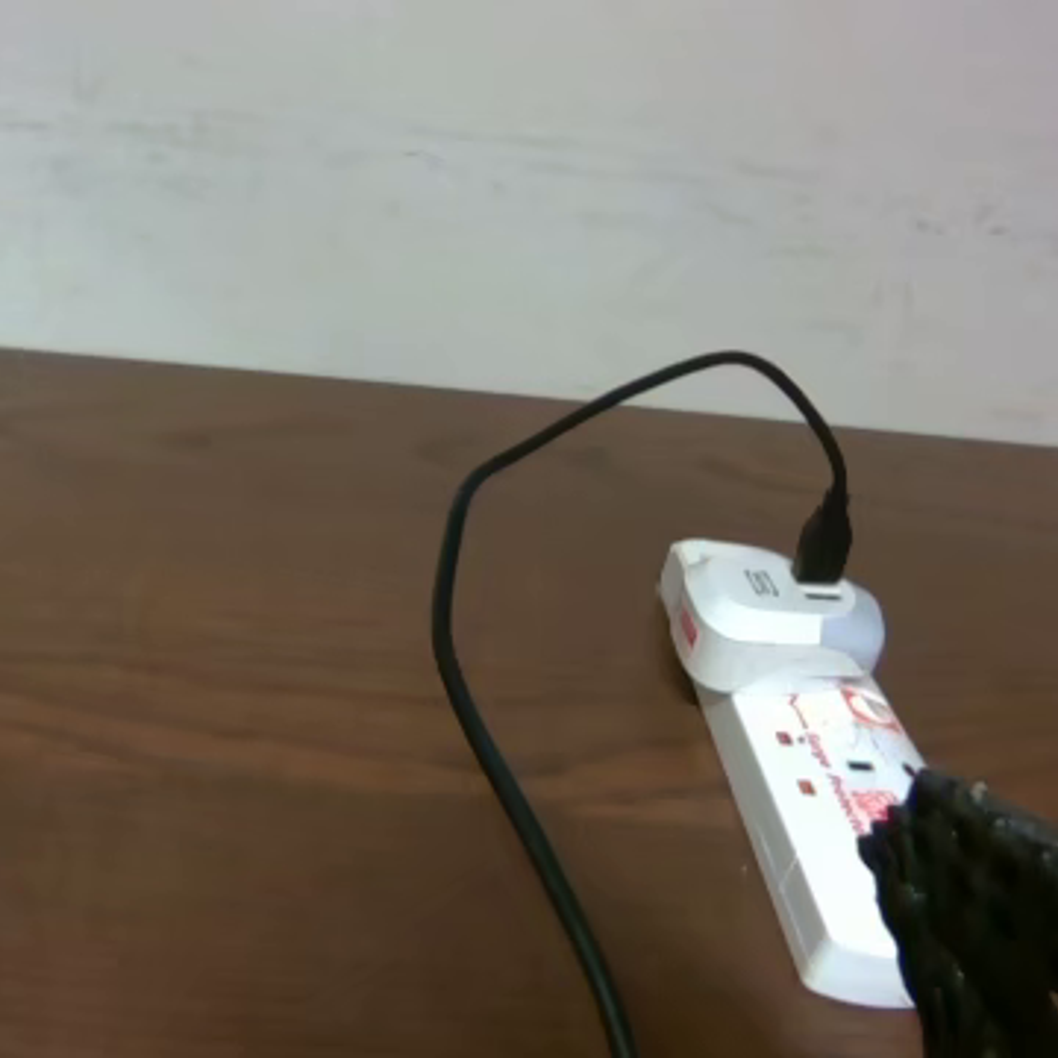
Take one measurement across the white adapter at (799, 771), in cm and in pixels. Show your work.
Real span ≈ 6.2 cm
Edges: (735, 796), (902, 732)
Apparent span = √((902 - 735)² + (796 - 732)²) = 179 px
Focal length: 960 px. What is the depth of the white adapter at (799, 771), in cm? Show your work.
Depth = focal length × real span / apparent span = 960 × 6.2 / 179 = 33.3 cm
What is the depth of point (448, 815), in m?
0.311
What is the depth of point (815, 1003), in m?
0.264
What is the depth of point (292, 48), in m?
0.511
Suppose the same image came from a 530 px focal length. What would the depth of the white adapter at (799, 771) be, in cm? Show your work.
Depth = focal length × real span / apparent span = 530 × 6.2 / 179 = 18.4 cm
